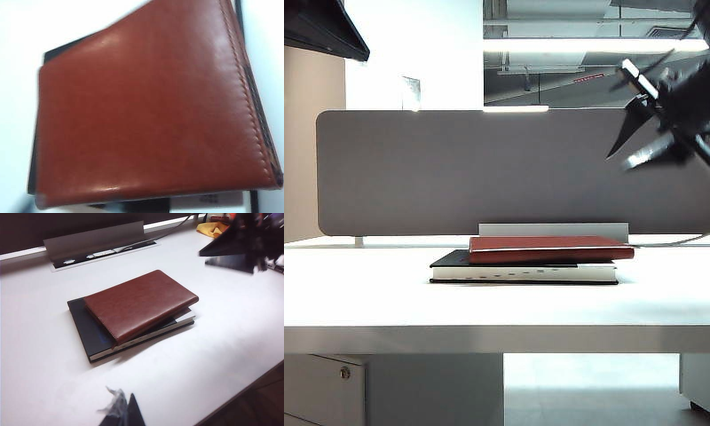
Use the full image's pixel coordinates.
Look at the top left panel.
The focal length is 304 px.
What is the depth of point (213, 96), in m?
0.19
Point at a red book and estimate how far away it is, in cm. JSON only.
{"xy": [149, 116], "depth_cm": 22.1}
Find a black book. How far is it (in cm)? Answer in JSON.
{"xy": [147, 209], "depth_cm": 23.1}
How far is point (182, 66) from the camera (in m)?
0.21
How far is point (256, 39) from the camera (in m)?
0.22
